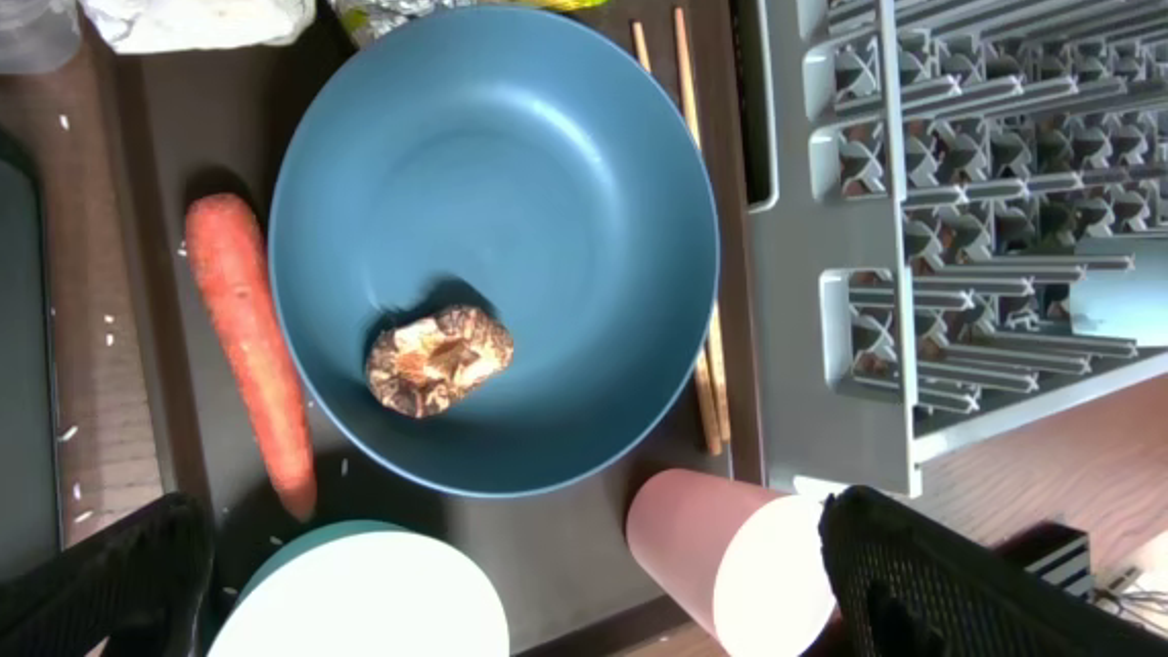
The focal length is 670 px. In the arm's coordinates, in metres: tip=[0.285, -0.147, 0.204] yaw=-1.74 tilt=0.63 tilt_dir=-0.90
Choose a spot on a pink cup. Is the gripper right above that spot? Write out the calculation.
Pink cup: pixel (725, 543)
Where the gripper would land: (319, 376)
Offset right in the image ~ 0.161 m
Offset up in the image ~ -0.074 m
Image right, in the arm's axes = (cos(yaw), sin(yaw)) = (cos(-1.74), sin(-1.74)) = (-0.168, -0.986)
Image up, in the arm's axes = (-sin(yaw), cos(yaw)) = (0.986, -0.168)
Move = offset right * image right + offset up * image up = 0.161 * (-0.168, -0.986) + (-0.074) * (0.986, -0.168) = (-0.100, -0.146) m
New position = tip + move = (0.285, -0.147) + (-0.100, -0.146) = (0.185, -0.293) m
Distance to move = sqrt((-0.100)**2 + (-0.146)**2) = 0.177 m
Lined up (within 0.02 m)? 0.177 >= 0.02, so no
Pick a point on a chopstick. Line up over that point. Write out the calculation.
Chopstick: pixel (706, 398)
Where the gripper would land: (319, 376)
Offset right in the image ~ 0.215 m
Offset up in the image ~ -0.028 m
Image right, in the arm's axes = (cos(yaw), sin(yaw)) = (cos(-1.74), sin(-1.74)) = (-0.168, -0.986)
Image up, in the arm's axes = (-sin(yaw), cos(yaw)) = (0.986, -0.168)
Move = offset right * image right + offset up * image up = 0.215 * (-0.168, -0.986) + (-0.028) * (0.986, -0.168) = (-0.064, -0.207) m
New position = tip + move = (0.285, -0.147) + (-0.064, -0.207) = (0.221, -0.354) m
Distance to move = sqrt((-0.064)**2 + (-0.207)**2) = 0.217 m
Lined up to begin with (within 0.02 m)? 0.217 >= 0.02, so no
